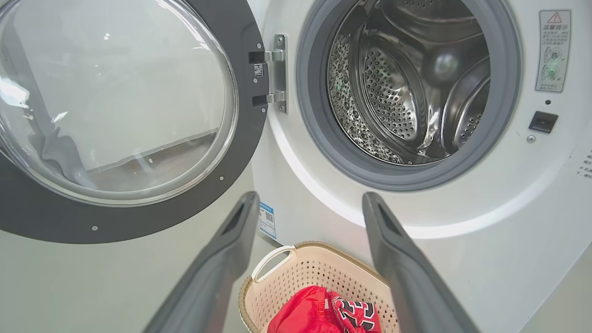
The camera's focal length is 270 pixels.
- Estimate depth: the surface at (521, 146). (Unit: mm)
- Roughly 314 mm.
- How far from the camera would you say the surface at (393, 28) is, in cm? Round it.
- Looks like 74 cm.
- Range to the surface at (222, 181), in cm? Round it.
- Its depth is about 49 cm.
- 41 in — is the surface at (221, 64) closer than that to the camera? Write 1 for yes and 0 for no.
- 1
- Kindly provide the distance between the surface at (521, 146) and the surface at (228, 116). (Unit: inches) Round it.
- Just about 17 in.
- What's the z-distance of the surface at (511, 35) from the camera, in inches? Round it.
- 11 in, roughly.
